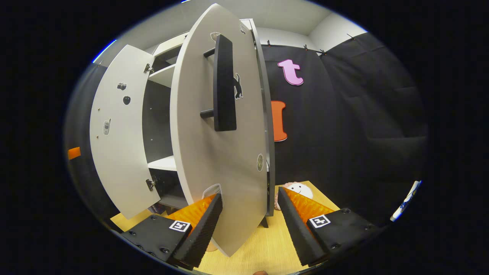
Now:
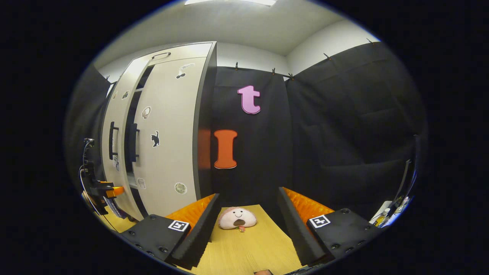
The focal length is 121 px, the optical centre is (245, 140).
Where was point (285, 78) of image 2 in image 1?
[318, 54]
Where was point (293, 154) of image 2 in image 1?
[338, 126]
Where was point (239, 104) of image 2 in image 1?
[282, 76]
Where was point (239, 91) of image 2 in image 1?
[279, 64]
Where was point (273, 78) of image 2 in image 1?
[308, 53]
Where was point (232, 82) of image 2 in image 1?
[270, 56]
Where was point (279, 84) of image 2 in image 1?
[315, 59]
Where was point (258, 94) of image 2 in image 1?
[298, 67]
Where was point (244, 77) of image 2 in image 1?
[280, 52]
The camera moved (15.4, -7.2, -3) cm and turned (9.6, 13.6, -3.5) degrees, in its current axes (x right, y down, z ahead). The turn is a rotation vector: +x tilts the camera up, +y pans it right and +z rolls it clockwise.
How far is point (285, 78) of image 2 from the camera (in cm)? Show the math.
Match in image 1: (318, 54)
Lens distortion: too large to triangulate
Estimated depth ≈ 112.7 cm
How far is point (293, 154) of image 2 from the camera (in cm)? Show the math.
Match in image 1: (338, 126)
Lens distortion: too large to triangulate
Estimated depth ≈ 96.3 cm
